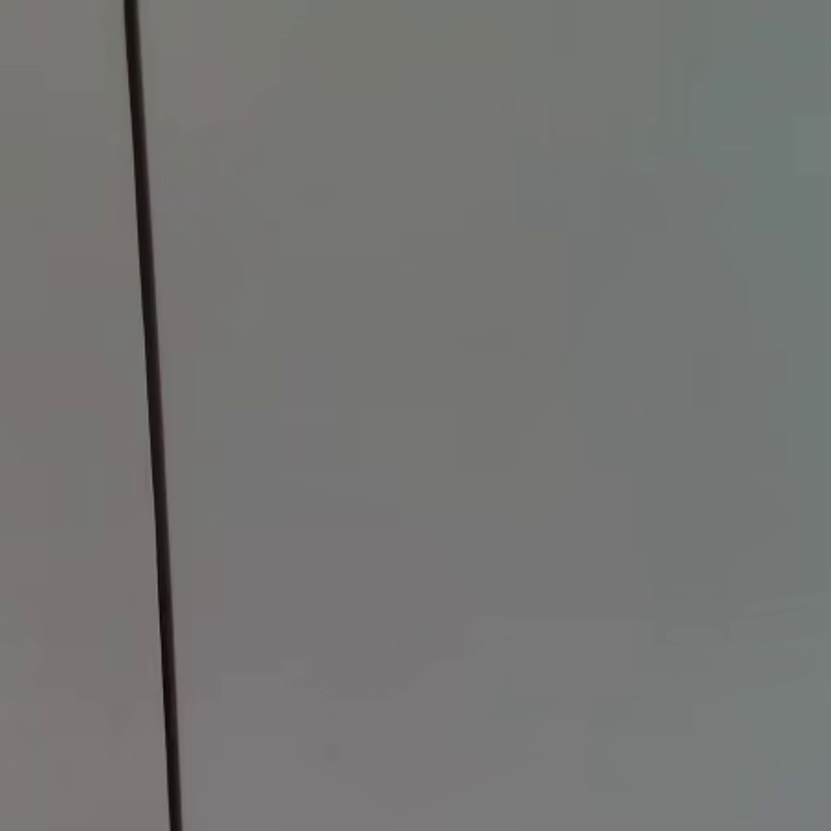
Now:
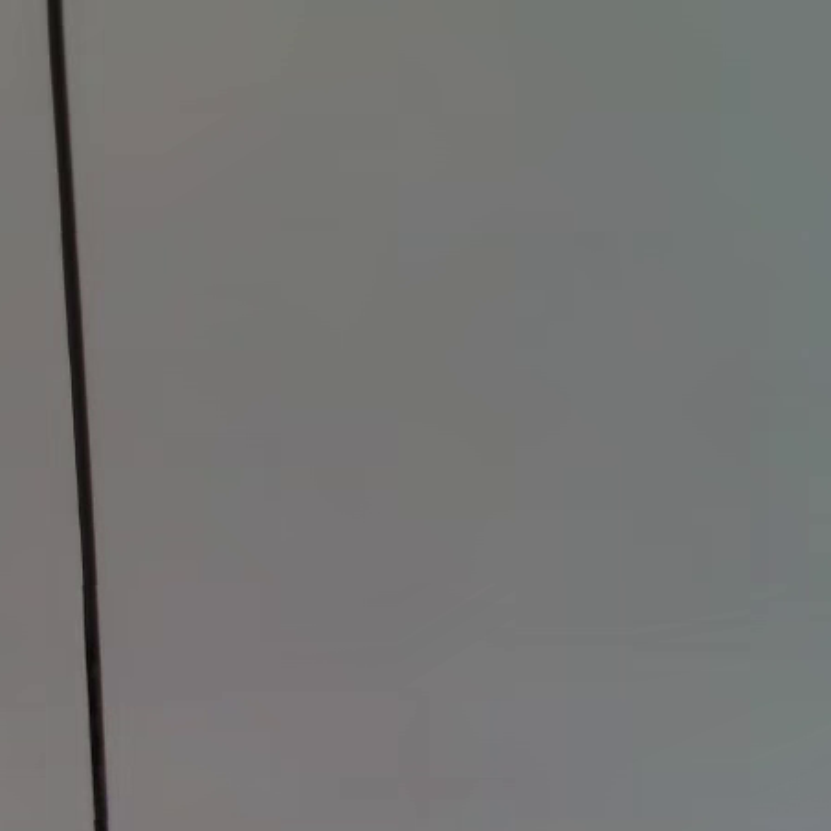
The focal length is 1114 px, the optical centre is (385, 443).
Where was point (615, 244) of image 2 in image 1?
[665, 216]
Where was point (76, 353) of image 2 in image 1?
[148, 320]
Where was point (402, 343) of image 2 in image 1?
[459, 312]
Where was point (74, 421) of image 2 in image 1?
[146, 385]
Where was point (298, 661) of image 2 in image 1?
[357, 616]
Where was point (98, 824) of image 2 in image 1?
[167, 770]
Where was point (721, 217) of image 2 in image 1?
[769, 189]
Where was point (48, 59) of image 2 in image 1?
[124, 38]
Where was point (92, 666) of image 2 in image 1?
[163, 619]
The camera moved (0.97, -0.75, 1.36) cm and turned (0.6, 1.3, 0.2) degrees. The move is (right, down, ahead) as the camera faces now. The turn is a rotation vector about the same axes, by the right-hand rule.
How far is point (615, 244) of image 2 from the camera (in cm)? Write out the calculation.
Same point in image 1: (665, 216)
Lens distortion: small
Corrected for the turn = (665, 216) rotated by (-0.6, -1.3, -0.2) degrees = (637, 228)
Shift in x = 637 - 615 = 22 px
Pixels from centre = 637 - 385 = 252 px
Depth = (focal length × move right - pixels from centre × move ahead) / shift = (1114 × 0.97 - 252 × 1.36) / 22 = (1080.58 - 342.72) / 22 = 737.86 / 22 = 33.5 cm
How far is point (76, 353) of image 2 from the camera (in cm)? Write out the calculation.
Same point in image 1: (148, 320)
Lens distortion: small
Corrected for the turn = (148, 320) rotated by (-0.6, -1.3, -0.2) degrees = (121, 332)
Shift in x = 121 - 76 = 45 px
Pixels from centre = 121 - 385 = -264 px
Depth = (focal length × move right - pixels from centre × move ahead) / shift = (1114 × 0.97 - (-264) × 1.36) / 45 = (1080.58 - (-359.04)) / 45 = 1439.62 / 45 = 32.0 cm
